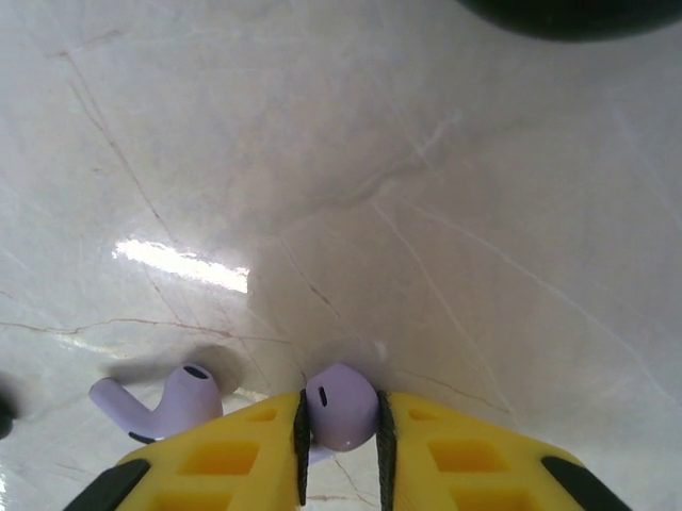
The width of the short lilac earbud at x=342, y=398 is 1.4 cm.
